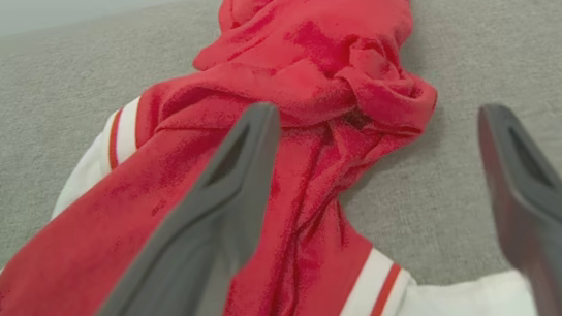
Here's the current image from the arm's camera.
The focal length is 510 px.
**Estimate the extra distance from the camera to the spot at x=65, y=129 compared with the spot at x=404, y=183. Measure in centimeters. Roughly is fine. Tell me briefly.**
The spot at x=65, y=129 is 9 cm farther back.

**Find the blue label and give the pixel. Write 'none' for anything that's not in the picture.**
none

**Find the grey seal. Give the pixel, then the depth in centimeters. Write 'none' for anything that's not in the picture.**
none

**Depth estimate for the T-shirt seen at x=313, y=65, please. Measure in centimeters. Roughly is fine. Tell me briefly. Write 'none' for anything that's not in the picture.**
Approximately 23 cm.

